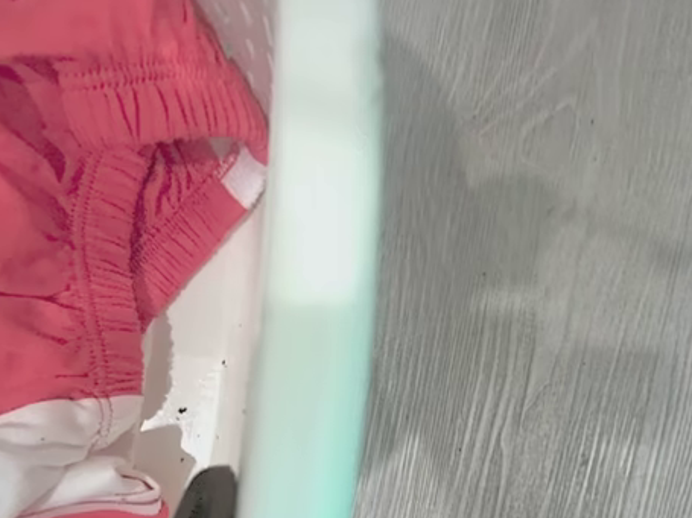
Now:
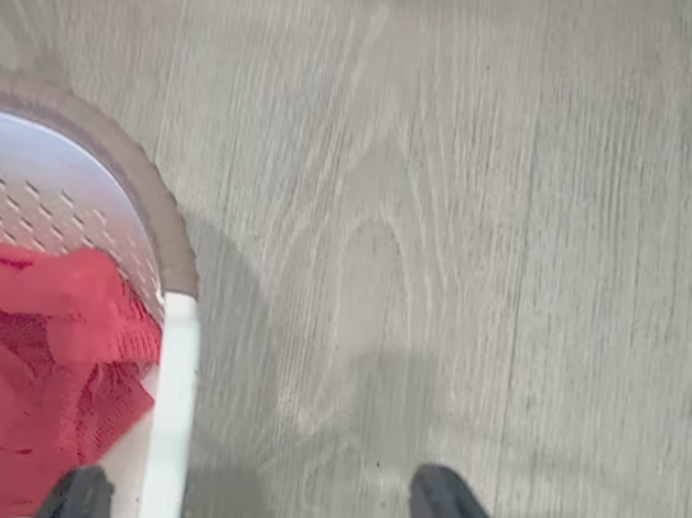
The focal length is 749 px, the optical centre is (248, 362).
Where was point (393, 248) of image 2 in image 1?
out of view
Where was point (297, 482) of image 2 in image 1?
[515, 134]
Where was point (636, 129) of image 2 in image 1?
out of view
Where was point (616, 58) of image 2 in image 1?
out of view
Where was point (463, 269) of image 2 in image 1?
out of view
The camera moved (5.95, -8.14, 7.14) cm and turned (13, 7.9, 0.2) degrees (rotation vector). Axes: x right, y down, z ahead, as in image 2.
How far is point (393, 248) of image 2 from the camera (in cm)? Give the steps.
Match in image 1: out of view, so can't triangulate
Estimated depth ≈ 35.8 cm
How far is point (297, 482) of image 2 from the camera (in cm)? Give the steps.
Match in image 1: (515, 134)
Lens distortion: small
Corrected for the turn = (515, 134) rotated by (-13, -7.9, -0.2) degrees = (394, 315)
Parallax in y = 315 - 482 = -167 px
Pixels from centre = 315 - 362 = -47 px
Depth = (focal length × move down - pixels from centre × move ahead) / parallax = (749 × (-8.14) - (-47) × 7.14) / (-167) = (-6096.86 - (-335.58)) / (-167) = -5761.28 / (-167) = 34.5 cm
